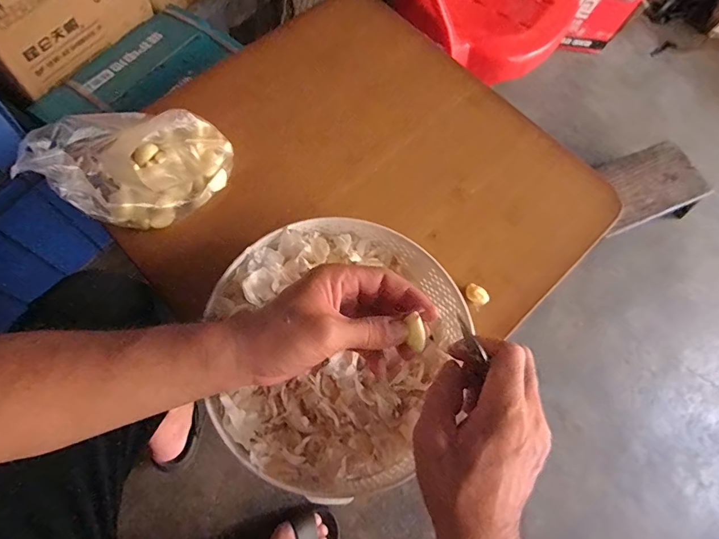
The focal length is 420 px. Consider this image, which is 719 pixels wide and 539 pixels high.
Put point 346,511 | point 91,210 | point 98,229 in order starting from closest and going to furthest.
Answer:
point 91,210 → point 98,229 → point 346,511

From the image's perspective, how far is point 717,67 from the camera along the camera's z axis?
1381 mm

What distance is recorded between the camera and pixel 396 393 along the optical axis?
1.257ft

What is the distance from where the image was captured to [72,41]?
2.016 feet

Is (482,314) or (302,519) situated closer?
(482,314)

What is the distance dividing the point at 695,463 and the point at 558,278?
2.387 feet

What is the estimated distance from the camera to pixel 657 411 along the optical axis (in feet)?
3.080

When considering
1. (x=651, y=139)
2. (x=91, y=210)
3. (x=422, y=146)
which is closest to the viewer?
(x=91, y=210)

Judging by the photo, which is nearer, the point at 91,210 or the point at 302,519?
the point at 91,210

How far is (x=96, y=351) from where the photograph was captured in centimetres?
27.1

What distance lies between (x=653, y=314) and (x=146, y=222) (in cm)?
105.2

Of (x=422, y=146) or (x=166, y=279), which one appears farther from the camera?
(x=422, y=146)

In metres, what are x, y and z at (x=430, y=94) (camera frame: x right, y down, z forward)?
(0.088, -0.224, 0.551)

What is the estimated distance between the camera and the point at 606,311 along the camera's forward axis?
40.03 inches

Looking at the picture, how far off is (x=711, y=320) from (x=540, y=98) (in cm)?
69.8

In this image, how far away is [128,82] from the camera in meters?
0.667

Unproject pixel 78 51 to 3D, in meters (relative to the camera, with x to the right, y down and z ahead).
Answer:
(-0.451, -0.350, 0.633)

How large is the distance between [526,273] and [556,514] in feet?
2.075

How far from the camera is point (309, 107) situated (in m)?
0.522

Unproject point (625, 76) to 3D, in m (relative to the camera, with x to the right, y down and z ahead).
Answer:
(0.687, -0.505, 1.174)

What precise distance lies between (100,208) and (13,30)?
362 mm

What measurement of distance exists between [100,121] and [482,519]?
0.479 meters

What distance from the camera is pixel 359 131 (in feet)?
1.698
